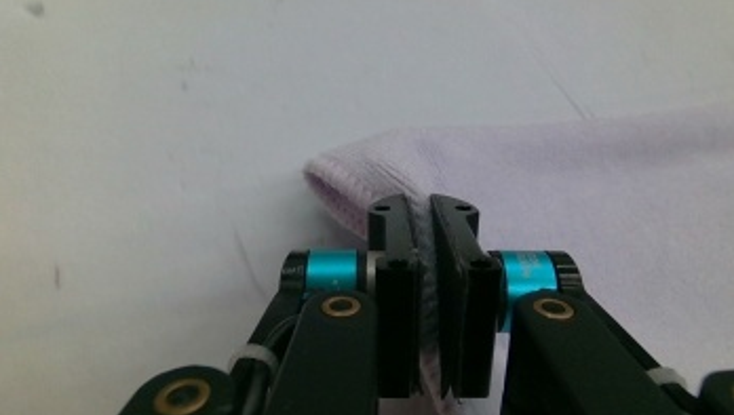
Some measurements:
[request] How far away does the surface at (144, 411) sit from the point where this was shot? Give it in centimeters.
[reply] The camera sees the surface at (144, 411) at a depth of 5.2 centimeters.
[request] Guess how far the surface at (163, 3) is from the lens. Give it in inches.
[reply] The distance between the lens and the surface at (163, 3) is 6.8 inches.
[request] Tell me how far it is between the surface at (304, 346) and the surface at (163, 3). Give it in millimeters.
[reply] distance from the surface at (304, 346) to the surface at (163, 3) is roughly 160 millimeters
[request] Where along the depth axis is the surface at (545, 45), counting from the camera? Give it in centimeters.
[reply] The surface at (545, 45) is at a depth of 21.3 centimeters.
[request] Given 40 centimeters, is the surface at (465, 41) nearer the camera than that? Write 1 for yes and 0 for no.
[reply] 1
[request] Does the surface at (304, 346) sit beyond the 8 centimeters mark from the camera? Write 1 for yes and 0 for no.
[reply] 0
